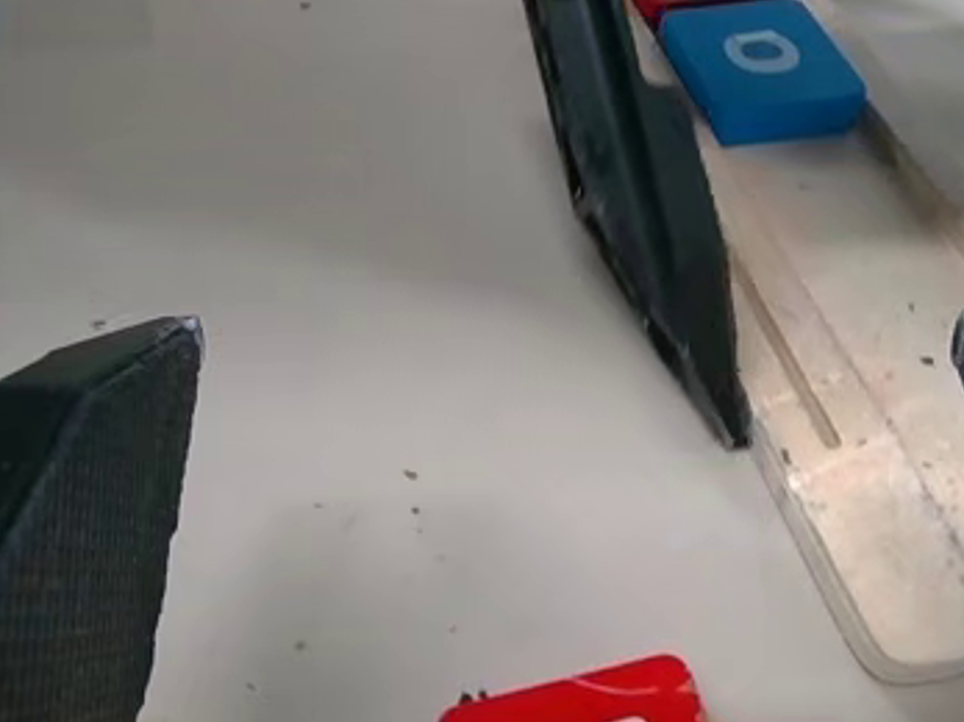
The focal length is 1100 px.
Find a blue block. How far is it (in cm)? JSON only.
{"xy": [762, 70], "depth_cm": 20.2}
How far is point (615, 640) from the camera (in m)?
0.135
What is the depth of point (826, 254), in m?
0.180
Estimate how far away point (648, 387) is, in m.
0.160
